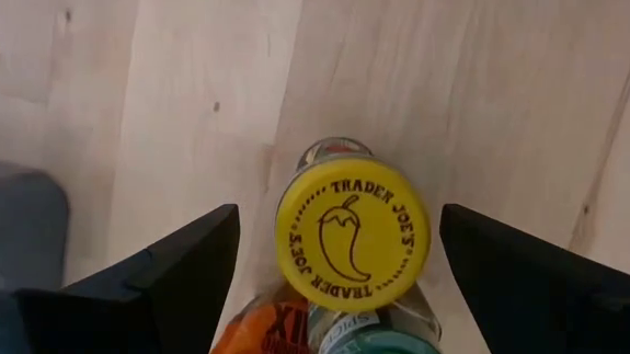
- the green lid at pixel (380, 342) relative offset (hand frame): right by 1.3cm, then down by 3.5cm, then back by 1.1cm
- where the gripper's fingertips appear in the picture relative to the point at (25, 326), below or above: above
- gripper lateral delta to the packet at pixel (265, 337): left by 2.9cm
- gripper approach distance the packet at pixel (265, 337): 3.0cm
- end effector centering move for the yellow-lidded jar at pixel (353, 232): right by 0.4cm, then down by 0.0cm
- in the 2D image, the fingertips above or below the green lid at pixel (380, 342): above
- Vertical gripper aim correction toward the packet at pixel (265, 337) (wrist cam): down
